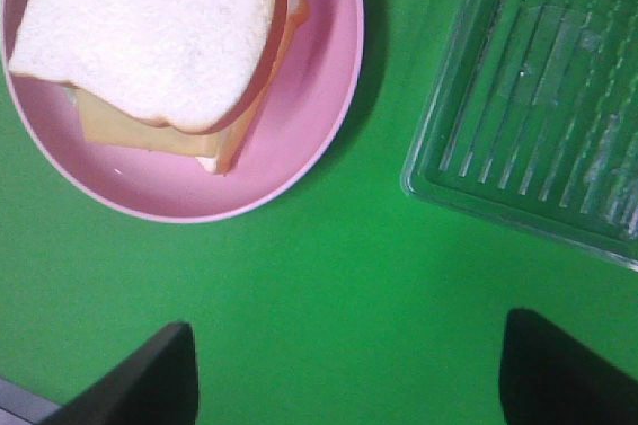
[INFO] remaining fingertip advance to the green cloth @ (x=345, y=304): 19 centimetres
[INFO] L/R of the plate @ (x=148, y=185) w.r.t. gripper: left
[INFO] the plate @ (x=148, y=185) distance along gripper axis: 22 centimetres
